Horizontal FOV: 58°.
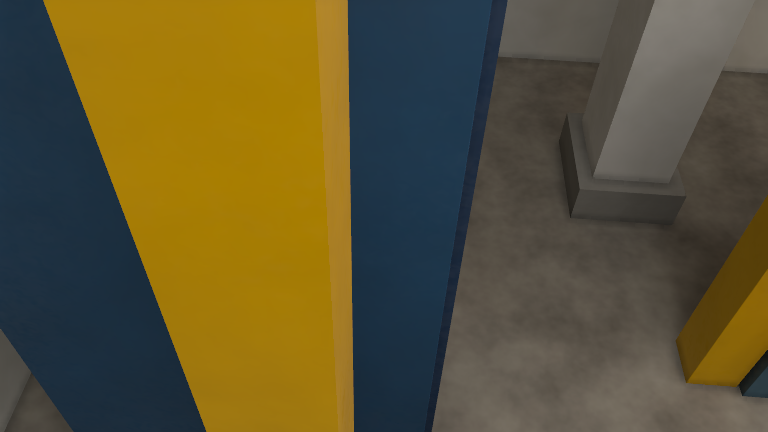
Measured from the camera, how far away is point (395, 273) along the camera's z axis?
1.33m

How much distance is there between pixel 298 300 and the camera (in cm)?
68.8

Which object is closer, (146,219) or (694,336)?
(146,219)

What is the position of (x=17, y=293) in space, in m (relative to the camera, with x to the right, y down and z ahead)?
(-0.781, 0.165, 1.472)

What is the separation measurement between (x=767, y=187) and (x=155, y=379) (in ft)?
9.16

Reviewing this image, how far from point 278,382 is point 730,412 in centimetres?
213.8

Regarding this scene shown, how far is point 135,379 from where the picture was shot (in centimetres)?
172.4

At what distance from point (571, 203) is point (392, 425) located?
1551mm

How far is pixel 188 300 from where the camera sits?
2.303ft

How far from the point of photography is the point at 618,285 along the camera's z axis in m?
2.77

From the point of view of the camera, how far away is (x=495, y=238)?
2920mm

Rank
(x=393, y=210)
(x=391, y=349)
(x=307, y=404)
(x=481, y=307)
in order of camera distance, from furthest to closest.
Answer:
(x=481, y=307)
(x=391, y=349)
(x=393, y=210)
(x=307, y=404)

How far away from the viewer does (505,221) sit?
2986 mm

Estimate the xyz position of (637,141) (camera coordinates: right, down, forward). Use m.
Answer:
(1.010, -0.297, 2.754)

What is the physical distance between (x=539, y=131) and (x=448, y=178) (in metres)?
2.38

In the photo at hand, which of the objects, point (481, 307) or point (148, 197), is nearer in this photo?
point (148, 197)

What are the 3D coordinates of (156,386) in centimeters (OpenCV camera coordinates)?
(-57.4, 43.0, 174.4)

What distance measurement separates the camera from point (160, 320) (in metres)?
1.51

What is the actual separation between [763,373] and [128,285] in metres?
2.06

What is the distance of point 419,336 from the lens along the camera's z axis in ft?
4.88

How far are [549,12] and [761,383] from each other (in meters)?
2.07

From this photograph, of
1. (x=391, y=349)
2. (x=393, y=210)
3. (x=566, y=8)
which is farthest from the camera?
(x=566, y=8)

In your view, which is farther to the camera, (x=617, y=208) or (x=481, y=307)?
(x=617, y=208)
